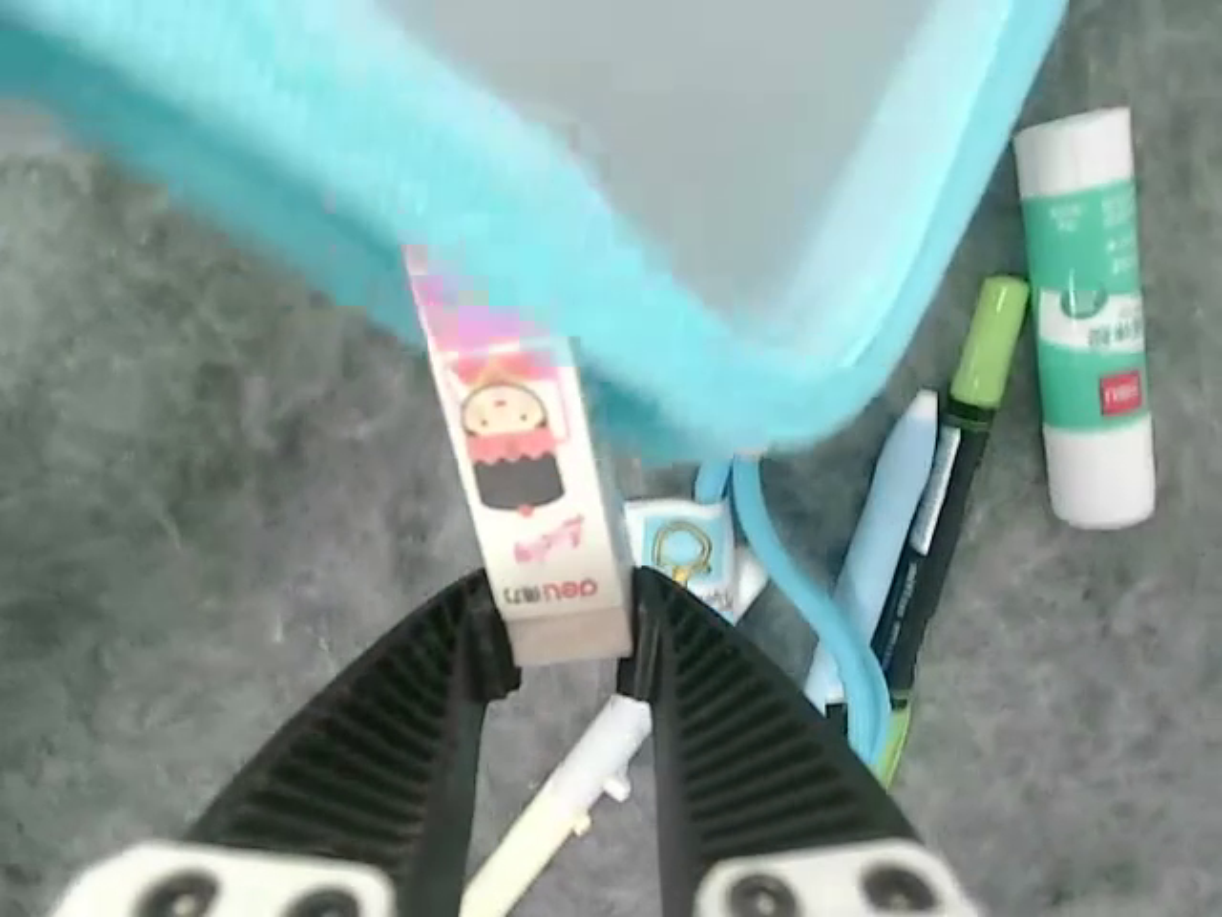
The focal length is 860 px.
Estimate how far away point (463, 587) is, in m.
0.121
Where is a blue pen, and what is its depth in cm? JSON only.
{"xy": [877, 562], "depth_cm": 19.3}
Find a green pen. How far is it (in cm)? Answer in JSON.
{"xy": [959, 430], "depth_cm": 18.4}
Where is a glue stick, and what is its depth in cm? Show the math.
Location: (1087, 316)
Endpoints: (1071, 117), (1109, 530)
Span in pixels = √((1109 − 1071)² + (530 − 117)²) = 415 px
True span ≈ 8.3 cm
Depth = focal length × true span ÷ span in pixels = 860 × 8.3 ÷ 415 = 17.2 cm
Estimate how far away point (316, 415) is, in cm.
18.7
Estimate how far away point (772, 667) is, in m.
0.107
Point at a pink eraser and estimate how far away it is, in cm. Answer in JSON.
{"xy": [520, 480], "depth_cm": 11.0}
